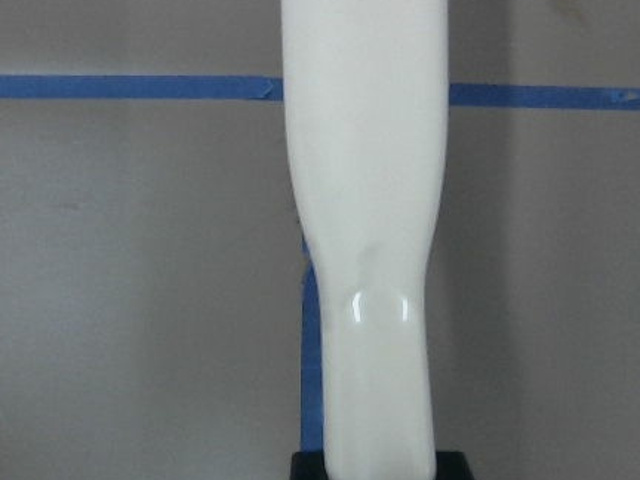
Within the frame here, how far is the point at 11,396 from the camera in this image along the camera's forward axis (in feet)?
0.952

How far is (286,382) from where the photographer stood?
0.295 meters

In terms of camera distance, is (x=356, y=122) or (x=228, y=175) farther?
(x=228, y=175)

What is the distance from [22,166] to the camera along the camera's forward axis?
0.294 metres

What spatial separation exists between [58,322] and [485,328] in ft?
0.602

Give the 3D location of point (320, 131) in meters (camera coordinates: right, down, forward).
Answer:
(0.000, -0.026, 0.165)

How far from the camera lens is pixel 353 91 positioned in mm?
163

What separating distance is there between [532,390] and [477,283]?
0.053m

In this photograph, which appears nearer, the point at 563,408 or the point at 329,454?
the point at 329,454

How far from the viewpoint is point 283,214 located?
0.297m

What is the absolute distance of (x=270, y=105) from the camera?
0.299 metres

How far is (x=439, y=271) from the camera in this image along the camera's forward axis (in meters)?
0.300

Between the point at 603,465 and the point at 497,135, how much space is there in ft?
0.502

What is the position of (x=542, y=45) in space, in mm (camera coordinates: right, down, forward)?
(99, -86, 306)

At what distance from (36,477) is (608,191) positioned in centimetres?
27.6

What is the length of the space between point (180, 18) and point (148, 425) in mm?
175

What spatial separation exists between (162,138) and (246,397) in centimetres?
11.7

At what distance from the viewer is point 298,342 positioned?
0.970 feet

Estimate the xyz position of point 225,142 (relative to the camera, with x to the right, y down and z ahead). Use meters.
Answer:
(-0.041, -0.042, 0.298)

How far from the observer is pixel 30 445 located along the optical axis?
0.951 ft

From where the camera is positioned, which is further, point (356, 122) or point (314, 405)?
point (314, 405)
